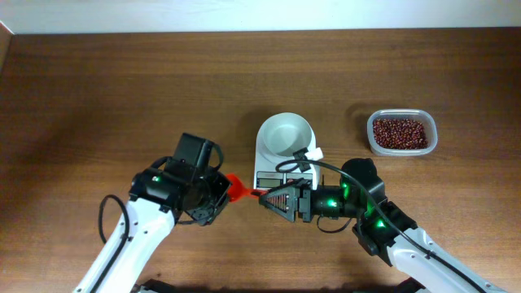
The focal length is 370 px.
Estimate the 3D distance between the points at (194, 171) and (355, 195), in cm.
26.3
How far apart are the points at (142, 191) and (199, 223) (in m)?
0.199
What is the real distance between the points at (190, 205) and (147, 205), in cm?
7.5
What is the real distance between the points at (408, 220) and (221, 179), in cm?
33.3
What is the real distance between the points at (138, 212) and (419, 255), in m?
0.403
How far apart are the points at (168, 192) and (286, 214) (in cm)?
23.3
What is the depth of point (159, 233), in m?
0.509
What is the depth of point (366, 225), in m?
0.639
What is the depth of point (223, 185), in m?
0.695
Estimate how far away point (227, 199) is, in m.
0.712
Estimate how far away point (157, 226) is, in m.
0.498
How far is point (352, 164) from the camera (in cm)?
60.8
